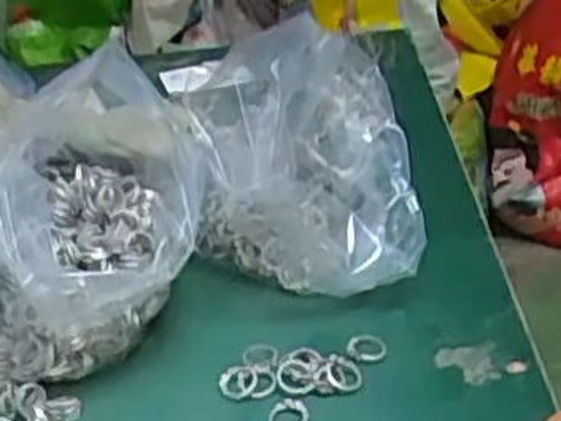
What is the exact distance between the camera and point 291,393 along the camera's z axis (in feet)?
1.619

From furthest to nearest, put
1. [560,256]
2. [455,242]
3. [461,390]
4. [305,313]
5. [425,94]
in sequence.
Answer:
[560,256] > [425,94] > [455,242] > [305,313] > [461,390]

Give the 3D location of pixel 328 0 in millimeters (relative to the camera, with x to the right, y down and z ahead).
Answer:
(91, -402, 1919)

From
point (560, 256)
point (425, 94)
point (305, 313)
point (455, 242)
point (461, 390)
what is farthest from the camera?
point (560, 256)

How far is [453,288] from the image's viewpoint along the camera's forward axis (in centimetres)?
56.8

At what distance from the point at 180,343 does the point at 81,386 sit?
0.206 feet

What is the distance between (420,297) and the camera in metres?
0.556

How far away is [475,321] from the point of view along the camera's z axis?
544 millimetres

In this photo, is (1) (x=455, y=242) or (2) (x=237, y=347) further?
(1) (x=455, y=242)

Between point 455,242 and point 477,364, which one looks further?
point 455,242

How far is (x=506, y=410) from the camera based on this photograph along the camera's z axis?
0.484 metres

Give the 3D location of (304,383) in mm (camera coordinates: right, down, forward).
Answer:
(13, 91, 498)

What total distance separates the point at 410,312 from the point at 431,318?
0.012m

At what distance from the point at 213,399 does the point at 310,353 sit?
0.058 metres

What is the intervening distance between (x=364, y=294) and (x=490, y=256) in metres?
0.091

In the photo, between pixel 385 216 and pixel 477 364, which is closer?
pixel 477 364

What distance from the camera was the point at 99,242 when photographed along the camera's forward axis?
0.535 m

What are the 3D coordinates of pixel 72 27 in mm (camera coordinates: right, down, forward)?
(-381, -331, 1782)

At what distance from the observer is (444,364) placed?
51.5cm

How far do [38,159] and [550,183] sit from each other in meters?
1.500

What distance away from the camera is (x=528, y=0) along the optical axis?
204.0 cm

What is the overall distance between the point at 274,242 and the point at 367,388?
0.127 metres

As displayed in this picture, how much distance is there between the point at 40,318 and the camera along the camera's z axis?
1.653 feet
